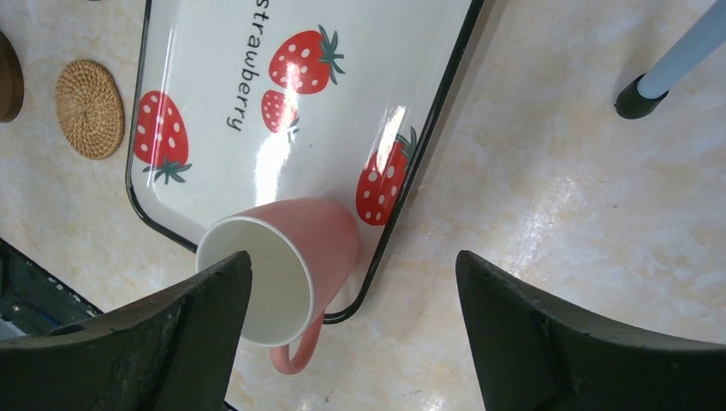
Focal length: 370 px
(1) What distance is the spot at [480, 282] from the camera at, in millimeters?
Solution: around 120 millimeters
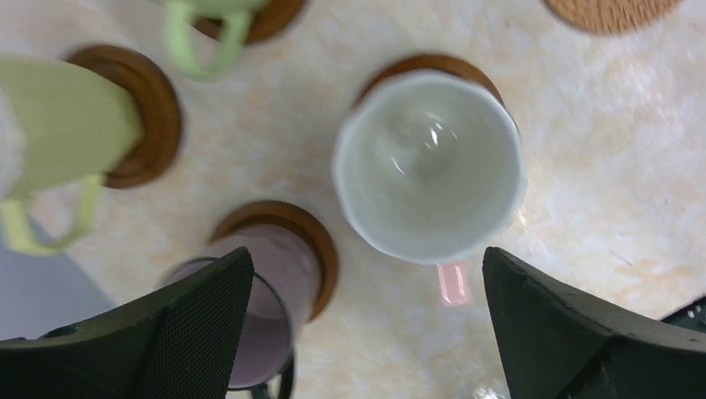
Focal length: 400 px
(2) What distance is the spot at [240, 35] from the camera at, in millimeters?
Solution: around 256 millimeters
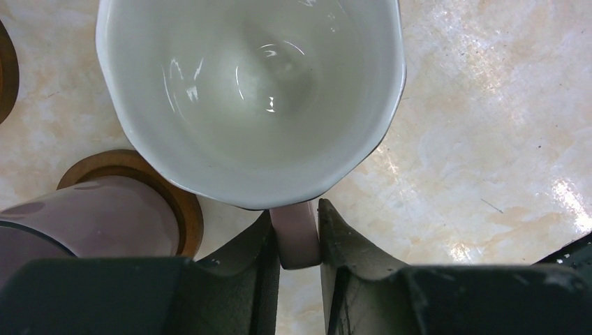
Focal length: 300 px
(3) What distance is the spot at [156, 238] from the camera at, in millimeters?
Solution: around 188 millimeters
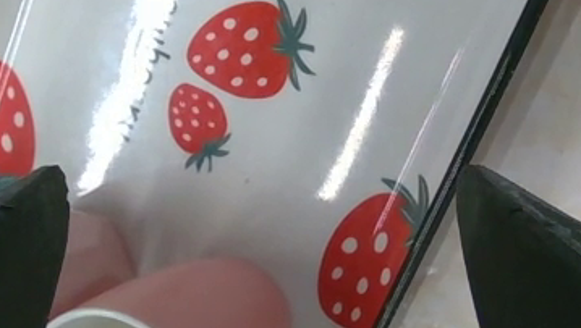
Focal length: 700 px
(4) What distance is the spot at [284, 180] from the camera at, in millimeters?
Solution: around 332 millimeters
